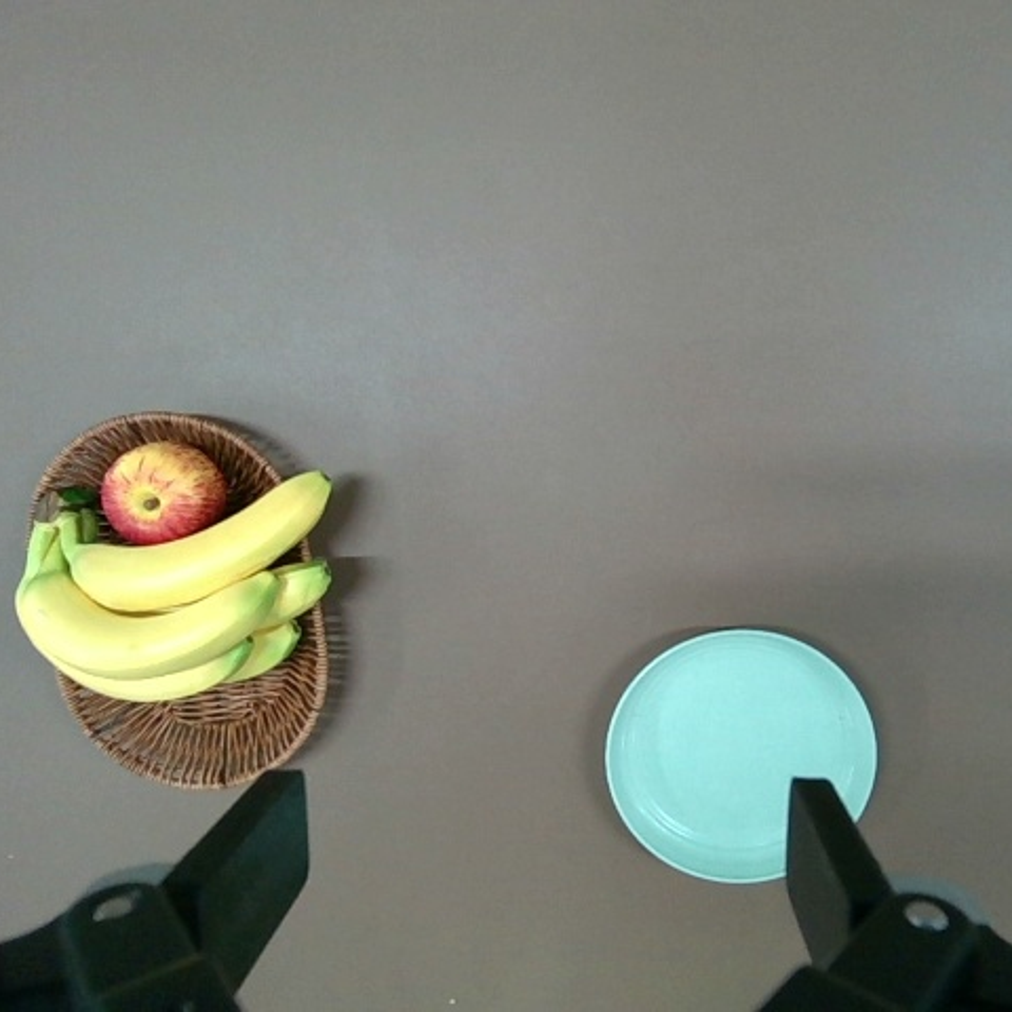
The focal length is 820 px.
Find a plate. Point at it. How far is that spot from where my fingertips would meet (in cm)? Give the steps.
Where the fingertips would meet: pixel (549, 824), depth: about 16.4 cm
Plate: pixel (736, 711), depth: about 61.5 cm
Forward = object depth - fingertip depth = 61.5 - 16.4 = 45.1 cm
Right of the fingertips: about 11.2 cm
Down from the fingertips: about 8.6 cm
Total distance = sqrt(forward^2 + right^2 + down^2) = sqrt(45.1^2 + 11.2^2 + 8.6^2) = 47.3 cm
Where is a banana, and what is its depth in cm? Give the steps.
Location: (127, 578)
Opposite edges: (73, 569), (312, 526)
Apparent size = sqrt((312 - 73)^2 + (569 - 526)^2) = 243 px
Real size: about 15.8 cm
Distance = focal length * real size / apparent size = 820 * 15.8 / 243 = 53.3 cm
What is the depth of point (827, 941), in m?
0.12
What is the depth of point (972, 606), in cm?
60.5
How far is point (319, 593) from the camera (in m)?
0.57
